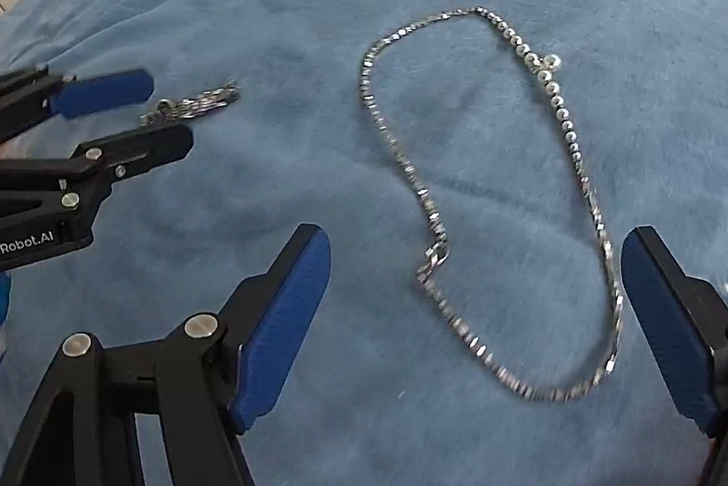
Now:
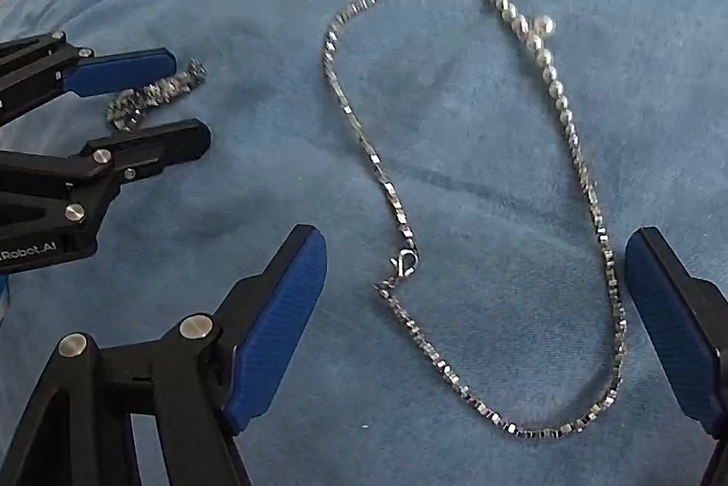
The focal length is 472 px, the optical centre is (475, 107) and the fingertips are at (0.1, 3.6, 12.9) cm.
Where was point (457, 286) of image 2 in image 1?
[482, 273]
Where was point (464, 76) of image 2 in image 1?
[485, 102]
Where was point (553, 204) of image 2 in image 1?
[560, 207]
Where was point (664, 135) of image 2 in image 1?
[652, 152]
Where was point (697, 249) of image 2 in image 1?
[680, 244]
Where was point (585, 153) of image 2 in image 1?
[586, 166]
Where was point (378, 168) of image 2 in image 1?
[412, 177]
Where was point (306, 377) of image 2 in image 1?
[343, 355]
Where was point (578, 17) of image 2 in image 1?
[581, 54]
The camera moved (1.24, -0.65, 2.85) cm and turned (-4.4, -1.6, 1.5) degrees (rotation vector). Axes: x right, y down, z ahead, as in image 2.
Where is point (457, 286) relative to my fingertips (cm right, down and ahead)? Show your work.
Same point in image 1: (482, 273)
Lens distortion: small
Corrected for the turn = (482, 273) rotated by (4.4, 1.6, -1.5) degrees = (499, 233)
Shift in y = 233 - 286 = -53 px
Pixels from centre = 233 - 107 = 126 px
Depth = (focal length * move down - pixels from centre * move ahead) / shift = (472 * (-0.65) - 126 * 2.85) / (-53) = (-306.8 - 359.1) / (-53) = -665.9 / (-53) = 12.6 cm
Right of the camera ≈ -0.5 cm
Down from the camera ≈ 5.0 cm
Offset = (right, down, depth) - fingertips = (-0.5, 5.0, 12.6) - (0.1, 3.6, 12.9) = (-0.6, 1.4, -0.3) cm
If I closed now, would that point be between the fingertips? maybe
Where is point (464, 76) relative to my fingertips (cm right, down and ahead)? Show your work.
Same point in image 1: (485, 102)
Lens distortion: small
Corrected for the turn = (485, 102) rotated by (4.4, 1.6, -1.5) degrees = (498, 65)
Shift in x = 498 - 464 = 34 px
Pixels from centre = 498 - 475 = 23 px
Depth = (focal length * move right - pixels from centre * move ahead) / shift = (472 * 1.24 - 23 * 2.85) / 34 = (585.28 - 65.55) / 34 = 519.73 / 34 = 15.3 cm
Right of the camera = (x - centre x) * depth / focal length = (464 - 475) * 15.3 / 472 = -0.4 cm
Down from the camera = (y - centre y) * depth / focal length = (76 - 107) * 15.3 / 472 = -1.0 cm
Offset = (right, down, depth) - fingertips = (-0.4, -1.0, 15.3) - (0.1, 3.6, 12.9) = (-0.5, -4.6, 2.4) cm
If I closed now, would that point be between the fingertips? no
